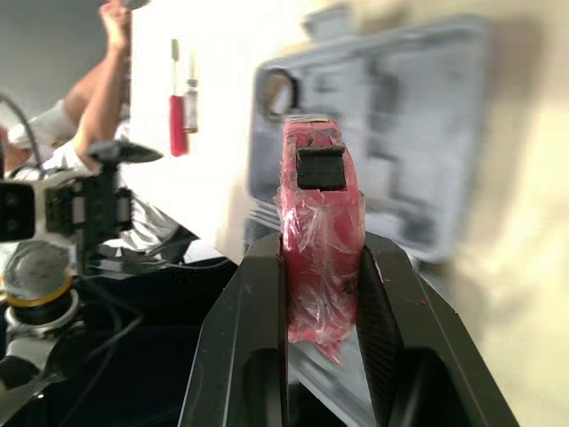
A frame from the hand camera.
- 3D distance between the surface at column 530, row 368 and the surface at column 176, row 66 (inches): 21.4
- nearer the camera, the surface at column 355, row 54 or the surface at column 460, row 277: surface at column 460, row 277
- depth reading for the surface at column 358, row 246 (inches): 3.1
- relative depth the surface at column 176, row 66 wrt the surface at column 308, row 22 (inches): 11.6
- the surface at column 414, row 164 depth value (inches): 7.8
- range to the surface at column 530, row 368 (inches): 6.2
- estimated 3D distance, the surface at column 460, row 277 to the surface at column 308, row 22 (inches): 7.2
